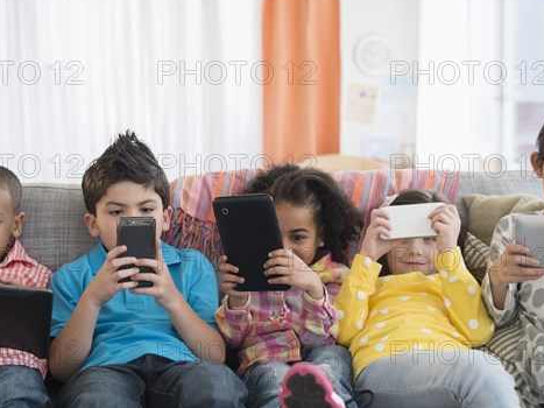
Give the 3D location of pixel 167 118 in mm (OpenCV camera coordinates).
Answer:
(-572, -467, 4211)

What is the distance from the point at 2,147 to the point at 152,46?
0.95 metres

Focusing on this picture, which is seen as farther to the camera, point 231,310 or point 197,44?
point 197,44

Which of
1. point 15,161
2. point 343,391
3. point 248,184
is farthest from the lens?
point 15,161

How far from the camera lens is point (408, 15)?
4320mm

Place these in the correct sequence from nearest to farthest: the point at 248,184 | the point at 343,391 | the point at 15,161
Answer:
the point at 343,391, the point at 248,184, the point at 15,161

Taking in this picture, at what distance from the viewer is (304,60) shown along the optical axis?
4283 mm

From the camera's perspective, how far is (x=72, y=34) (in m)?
4.07

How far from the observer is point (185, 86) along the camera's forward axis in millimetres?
4213

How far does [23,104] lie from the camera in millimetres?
4065

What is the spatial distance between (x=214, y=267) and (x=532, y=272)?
0.77 m

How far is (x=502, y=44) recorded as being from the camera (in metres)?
4.10

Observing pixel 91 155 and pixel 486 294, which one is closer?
pixel 486 294

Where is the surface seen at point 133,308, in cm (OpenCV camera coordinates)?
(-32, 24, 180)

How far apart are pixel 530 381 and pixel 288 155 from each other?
2715mm

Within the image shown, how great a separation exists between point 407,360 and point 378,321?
0.18 m

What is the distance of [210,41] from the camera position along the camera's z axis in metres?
4.22

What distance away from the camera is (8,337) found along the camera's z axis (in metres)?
1.58

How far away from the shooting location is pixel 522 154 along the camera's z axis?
13.3ft

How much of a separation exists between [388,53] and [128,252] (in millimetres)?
3020

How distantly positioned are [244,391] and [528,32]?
3.12 metres

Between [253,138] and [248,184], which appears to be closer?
[248,184]

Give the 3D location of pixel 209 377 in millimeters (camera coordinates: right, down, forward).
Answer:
(-125, 342, 1533)
